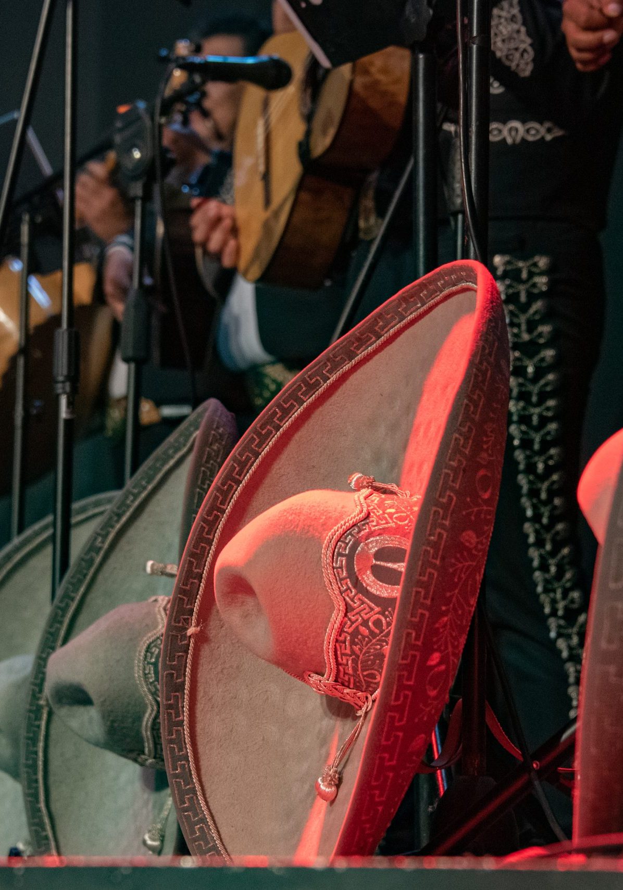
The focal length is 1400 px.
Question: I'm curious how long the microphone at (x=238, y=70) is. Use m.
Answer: Approx. 0.17 m.

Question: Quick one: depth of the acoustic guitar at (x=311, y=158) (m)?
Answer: Approx. 2.16 m.

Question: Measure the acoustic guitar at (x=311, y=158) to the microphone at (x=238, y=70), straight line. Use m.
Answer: Approx. 0.21 m.

